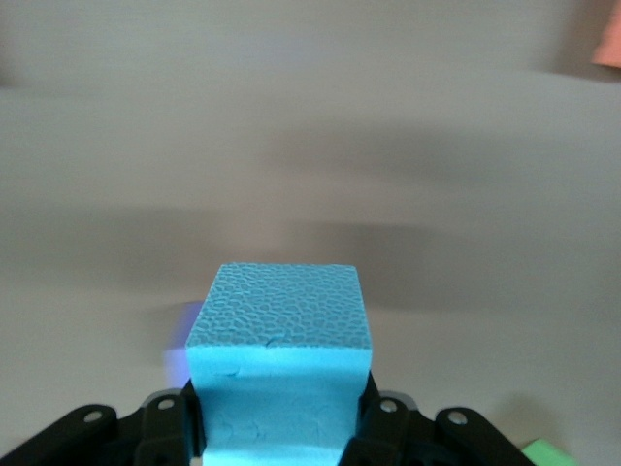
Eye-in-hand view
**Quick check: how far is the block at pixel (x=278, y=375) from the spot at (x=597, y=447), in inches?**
18.6 in

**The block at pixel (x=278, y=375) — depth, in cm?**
11.9 cm

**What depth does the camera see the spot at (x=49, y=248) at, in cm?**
28.8 cm

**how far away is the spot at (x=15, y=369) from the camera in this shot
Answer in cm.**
33.2 cm

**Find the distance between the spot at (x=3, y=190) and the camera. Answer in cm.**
26.9 cm

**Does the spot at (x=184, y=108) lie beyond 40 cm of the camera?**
No

